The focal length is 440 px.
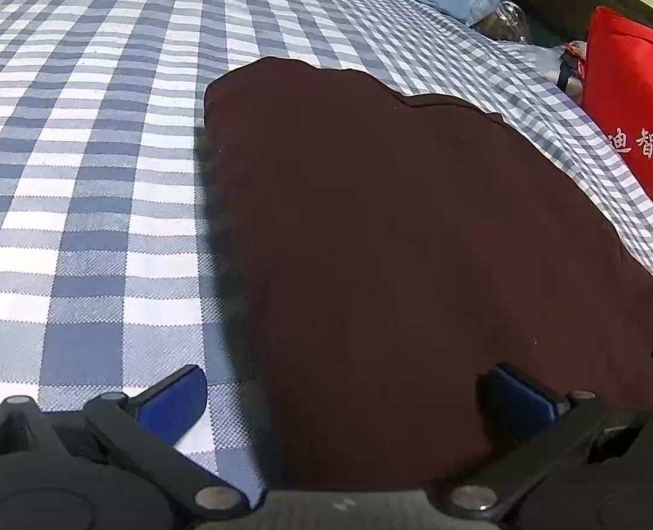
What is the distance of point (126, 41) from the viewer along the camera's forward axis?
12.53 inches

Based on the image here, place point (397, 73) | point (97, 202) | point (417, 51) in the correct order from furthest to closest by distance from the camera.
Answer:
point (417, 51) > point (397, 73) > point (97, 202)

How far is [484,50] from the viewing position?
2.598 feet

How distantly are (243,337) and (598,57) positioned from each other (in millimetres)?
816

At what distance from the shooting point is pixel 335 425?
0.427 ft

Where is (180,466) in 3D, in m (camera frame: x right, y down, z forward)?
(-0.026, 0.036, 0.069)

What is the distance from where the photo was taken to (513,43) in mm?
980

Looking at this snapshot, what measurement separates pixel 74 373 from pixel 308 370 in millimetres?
88

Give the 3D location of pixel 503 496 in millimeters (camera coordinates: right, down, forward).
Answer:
(28, 37, 59)

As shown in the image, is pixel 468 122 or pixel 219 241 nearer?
pixel 219 241

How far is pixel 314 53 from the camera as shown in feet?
1.43

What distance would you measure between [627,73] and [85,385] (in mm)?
831

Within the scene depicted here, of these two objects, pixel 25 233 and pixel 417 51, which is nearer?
pixel 25 233

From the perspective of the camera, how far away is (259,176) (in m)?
0.19

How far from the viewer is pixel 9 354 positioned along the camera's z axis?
132mm

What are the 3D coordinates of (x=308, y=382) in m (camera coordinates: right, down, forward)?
(-0.006, 0.038, 0.138)

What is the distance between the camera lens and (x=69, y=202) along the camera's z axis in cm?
19.0

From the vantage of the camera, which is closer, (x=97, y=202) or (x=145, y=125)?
(x=97, y=202)

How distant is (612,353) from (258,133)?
217 millimetres

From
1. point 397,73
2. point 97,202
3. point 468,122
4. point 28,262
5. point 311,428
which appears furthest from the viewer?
point 397,73

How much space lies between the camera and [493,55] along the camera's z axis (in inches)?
31.77

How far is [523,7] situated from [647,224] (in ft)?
3.47

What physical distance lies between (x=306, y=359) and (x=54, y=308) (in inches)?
4.15
